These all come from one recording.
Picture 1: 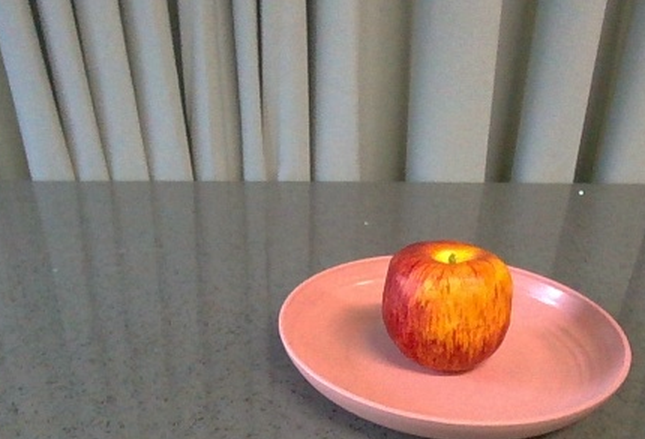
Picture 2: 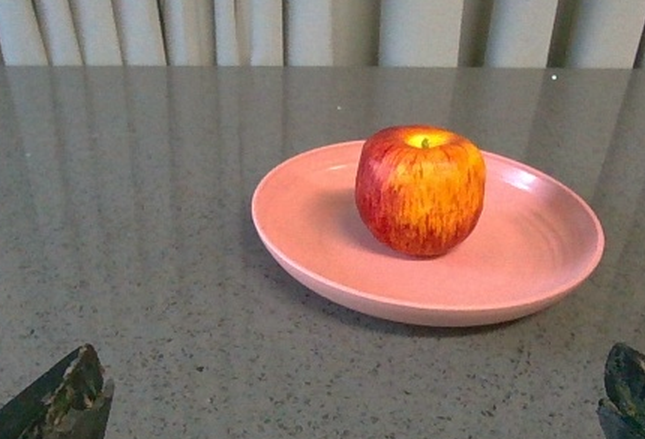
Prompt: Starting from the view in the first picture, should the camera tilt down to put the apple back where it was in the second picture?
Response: Yes

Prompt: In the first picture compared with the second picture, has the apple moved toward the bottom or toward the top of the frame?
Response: Toward the bottom

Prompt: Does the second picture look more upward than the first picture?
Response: No

